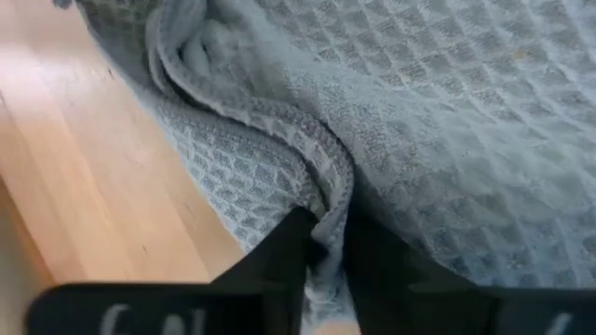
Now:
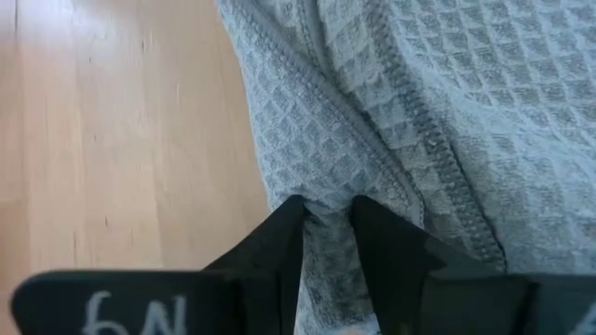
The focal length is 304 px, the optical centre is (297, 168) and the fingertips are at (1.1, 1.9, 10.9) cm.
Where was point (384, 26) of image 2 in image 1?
out of view
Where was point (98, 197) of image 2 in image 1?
[128, 228]
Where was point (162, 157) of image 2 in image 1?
[167, 173]
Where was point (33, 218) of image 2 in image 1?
[86, 264]
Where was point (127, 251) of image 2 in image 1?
[169, 267]
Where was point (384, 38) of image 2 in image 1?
out of view
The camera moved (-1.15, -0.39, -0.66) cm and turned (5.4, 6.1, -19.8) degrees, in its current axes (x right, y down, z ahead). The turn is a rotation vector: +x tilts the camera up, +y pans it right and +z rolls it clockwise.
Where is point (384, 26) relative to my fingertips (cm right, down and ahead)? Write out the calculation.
Match in image 1: out of view, so can't triangulate
Depth by eye ≈ 10.7 cm
Right of the camera = (x - centre x) × depth / focal length = (384 - 297) × 10.7 / 304 = 3.1 cm
Down from the camera = (y - centre y) × depth / focal length = (26 - 168) × 10.7 / 304 = -5.0 cm
Offset = (right, down, depth) - fingertips = (3.1, -5.0, 10.7) - (1.1, 1.9, 10.9) = (2.0, -6.9, -0.2) cm
Between the fingers? no
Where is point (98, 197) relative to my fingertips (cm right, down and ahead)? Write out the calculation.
Match in image 1: (128, 228)
Lens distortion: small
Without the rotation = (128, 228) rotated by (-5.4, -6.1, 19.8) degrees = (64, 191)
Disparity in x = 64 - 98 = -34 px
Pixels from centre = 64 - 297 = -233 px
Depth = (focal length × move right - pixels from centre × move ahead) / disparity = (304 × (-1.15) - (-233) × (-0.66)) / (-34) = (-349.6 - 153.78) / (-34) = -503.38 / (-34) = 14.8 cm
Right of the camera = (x - centre x) × depth / focal length = (98 - 297) × 14.8 / 304 = -9.7 cm
Down from the camera = (y - centre y) × depth / focal length = (197 - 168) × 14.8 / 304 = 1.4 cm
Offset = (right, down, depth) - fingertips = (-9.7, 1.4, 14.8) - (1.1, 1.9, 10.9) = (-10.8, -0.5, 3.9) cm
Between the fingers? no
